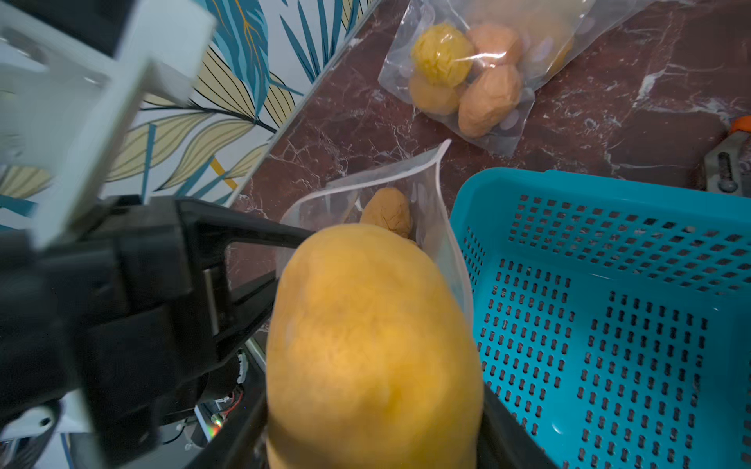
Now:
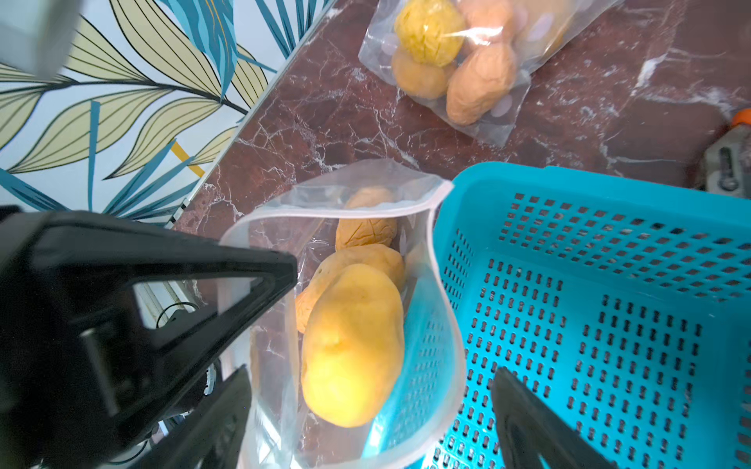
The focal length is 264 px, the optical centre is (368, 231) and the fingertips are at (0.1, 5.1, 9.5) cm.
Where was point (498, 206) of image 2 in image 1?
[505, 208]
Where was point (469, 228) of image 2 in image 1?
[480, 229]
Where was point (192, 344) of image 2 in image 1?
[257, 299]
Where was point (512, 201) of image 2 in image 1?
[518, 203]
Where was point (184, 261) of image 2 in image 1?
[261, 230]
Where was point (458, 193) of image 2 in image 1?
[468, 194]
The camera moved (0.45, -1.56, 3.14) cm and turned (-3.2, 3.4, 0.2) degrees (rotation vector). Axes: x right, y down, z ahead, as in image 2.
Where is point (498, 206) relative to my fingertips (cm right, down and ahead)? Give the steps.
In image 1: (505, 208)
Lens distortion: small
Corrected for the turn = (505, 208) rotated by (3.2, -3.4, -0.2) degrees = (486, 193)
Shift in y = 193 - 206 = -13 px
Pixels from centre = 193 - 231 = -38 px
Depth = (focal length * move down - pixels from centre * move ahead) / shift = (264 * (-1.56) - (-38) * 3.14) / (-13) = (-411.84 - (-119.32)) / (-13) = -292.52 / (-13) = 22.5 cm
Right of the camera: about 11.0 cm
Down from the camera: about -2.0 cm
Offset = (right, down, depth) - fingertips = (11.0, -2.0, 22.5) - (0.1, 5.1, 9.5) = (10.9, -7.1, 13.0) cm
Between the fingers? no
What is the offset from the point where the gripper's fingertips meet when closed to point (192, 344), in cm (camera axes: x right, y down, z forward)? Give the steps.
In image 1: (257, 299)
Lens distortion: small
Corrected for the turn = (257, 299) rotated by (3.2, -3.4, -0.2) degrees = (240, 286)
Shift in y = 286 - 344 = -58 px
Pixels from centre = 286 - 231 = 55 px
Depth = (focal length * move down - pixels from centre * move ahead) / shift = (264 * (-1.56) - 55 * 3.14) / (-58) = (-411.84 - 172.7) / (-58) = -584.54 / (-58) = 10.1 cm
Right of the camera: about -6.8 cm
Down from the camera: about 4.0 cm
Offset = (right, down, depth) - fingertips = (-6.8, 4.0, 10.1) - (0.1, 5.1, 9.5) = (-6.9, -1.1, 0.6) cm
Between the fingers? no
